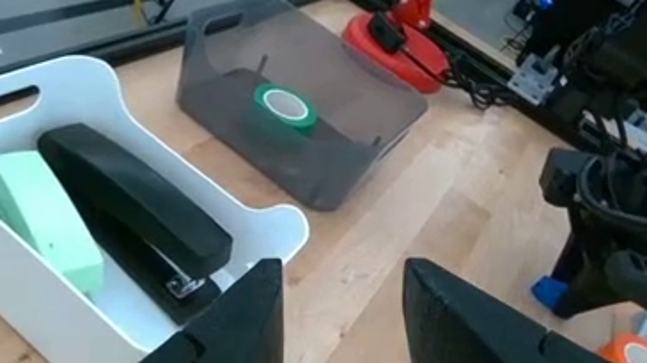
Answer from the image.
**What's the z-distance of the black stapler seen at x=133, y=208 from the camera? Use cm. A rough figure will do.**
That's 33 centimeters.

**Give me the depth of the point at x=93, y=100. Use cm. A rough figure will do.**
It's 37 centimeters away.

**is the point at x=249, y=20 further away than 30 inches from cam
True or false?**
False

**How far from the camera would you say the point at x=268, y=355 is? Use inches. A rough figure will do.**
Roughly 3 inches.

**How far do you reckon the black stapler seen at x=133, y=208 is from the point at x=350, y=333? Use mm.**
Around 172 millimeters, point to point.

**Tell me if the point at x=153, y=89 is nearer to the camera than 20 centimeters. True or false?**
False

